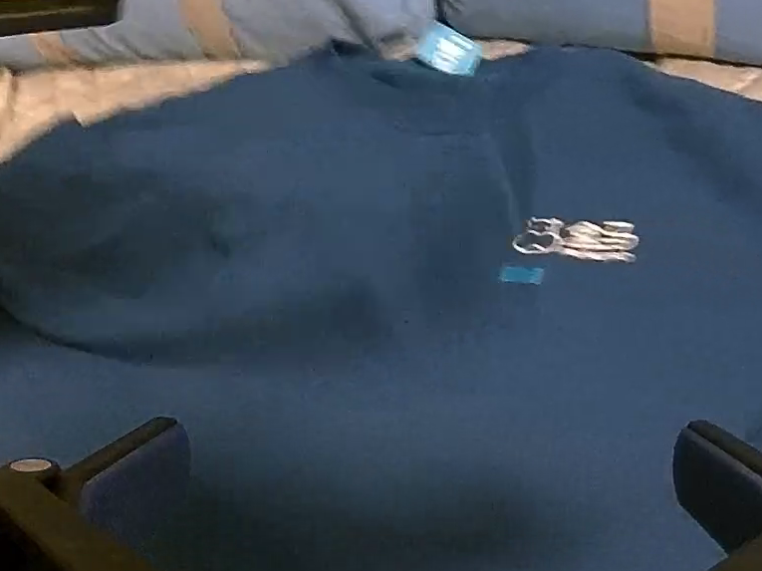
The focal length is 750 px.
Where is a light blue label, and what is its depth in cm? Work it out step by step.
Location: (444, 51)
Endpoints: (420, 36), (476, 67)
Apparent span = sqrt((476 - 420)**2 + (67 - 36)**2) = 64 px
Real span ~ 4.3 cm
Depth = focal length * real span / apparent span = 750 * 4.3 / 64 = 50.4 cm
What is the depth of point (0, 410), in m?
0.318
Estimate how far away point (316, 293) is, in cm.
34.6
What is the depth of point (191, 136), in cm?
48.8
